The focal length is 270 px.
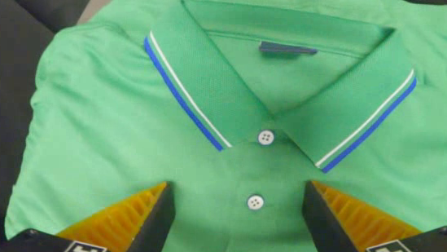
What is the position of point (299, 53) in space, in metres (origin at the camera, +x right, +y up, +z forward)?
(0.064, 0.069, 0.211)

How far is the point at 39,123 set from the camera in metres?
0.23

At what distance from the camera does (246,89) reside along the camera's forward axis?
20.8 centimetres

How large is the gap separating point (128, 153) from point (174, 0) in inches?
7.40

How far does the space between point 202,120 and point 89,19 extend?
0.737 feet

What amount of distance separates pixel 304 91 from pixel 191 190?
0.409 feet

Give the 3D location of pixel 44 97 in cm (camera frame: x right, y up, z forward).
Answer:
(-18.6, 2.7, 23.0)

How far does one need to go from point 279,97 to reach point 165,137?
9.7cm

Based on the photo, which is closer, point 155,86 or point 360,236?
point 360,236

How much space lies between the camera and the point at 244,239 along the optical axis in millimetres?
179

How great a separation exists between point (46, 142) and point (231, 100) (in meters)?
0.19

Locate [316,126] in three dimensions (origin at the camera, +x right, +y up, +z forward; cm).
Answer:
(6.7, -0.1, 18.5)

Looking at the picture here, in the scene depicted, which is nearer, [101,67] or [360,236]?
[360,236]

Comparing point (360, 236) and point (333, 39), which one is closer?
point (360, 236)

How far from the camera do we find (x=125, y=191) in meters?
0.20

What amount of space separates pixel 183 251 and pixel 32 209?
0.16 meters

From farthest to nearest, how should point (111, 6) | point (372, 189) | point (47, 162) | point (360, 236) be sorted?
point (111, 6) → point (47, 162) → point (372, 189) → point (360, 236)

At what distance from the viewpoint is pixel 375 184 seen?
0.570ft

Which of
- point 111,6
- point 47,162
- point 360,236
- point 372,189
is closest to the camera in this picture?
point 360,236

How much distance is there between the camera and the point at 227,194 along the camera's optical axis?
19.0 centimetres

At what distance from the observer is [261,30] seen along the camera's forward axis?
8.72 inches

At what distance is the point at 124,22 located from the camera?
9.87 inches

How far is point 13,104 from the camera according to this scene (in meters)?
0.73
